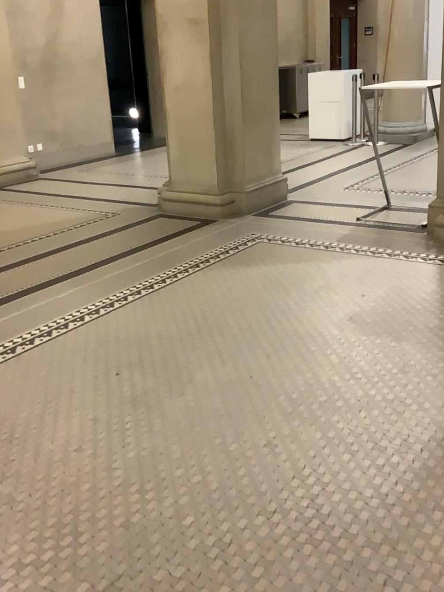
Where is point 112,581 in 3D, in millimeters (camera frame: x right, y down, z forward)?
(-321, 834, 2128)

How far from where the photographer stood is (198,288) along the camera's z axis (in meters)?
4.49

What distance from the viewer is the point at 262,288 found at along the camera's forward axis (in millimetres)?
4424

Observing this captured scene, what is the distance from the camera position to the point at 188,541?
2269 millimetres

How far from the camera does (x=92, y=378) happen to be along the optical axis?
3.40 metres

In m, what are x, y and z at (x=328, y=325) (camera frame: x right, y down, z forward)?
(0.57, 0.16, 3.83)

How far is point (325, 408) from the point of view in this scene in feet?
9.85

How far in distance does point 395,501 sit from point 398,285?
2.16m

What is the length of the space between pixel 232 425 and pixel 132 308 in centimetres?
151

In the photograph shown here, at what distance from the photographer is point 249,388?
127 inches

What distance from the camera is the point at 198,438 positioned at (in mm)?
2836

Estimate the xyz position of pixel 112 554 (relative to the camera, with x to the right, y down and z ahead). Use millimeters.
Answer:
(-337, 796, 2234)

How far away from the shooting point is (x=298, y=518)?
2.35 metres

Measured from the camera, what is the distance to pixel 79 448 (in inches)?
111
